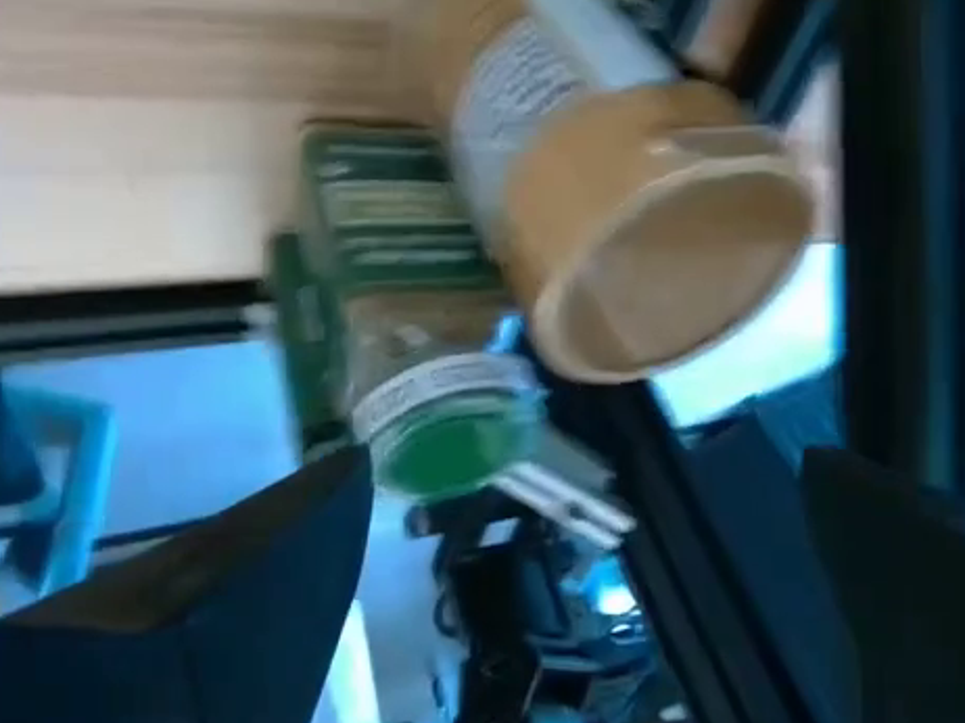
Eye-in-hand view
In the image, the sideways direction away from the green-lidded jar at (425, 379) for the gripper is right.
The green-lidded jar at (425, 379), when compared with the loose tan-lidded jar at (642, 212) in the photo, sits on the left.
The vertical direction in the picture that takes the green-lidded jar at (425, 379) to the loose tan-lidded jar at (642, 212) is up.
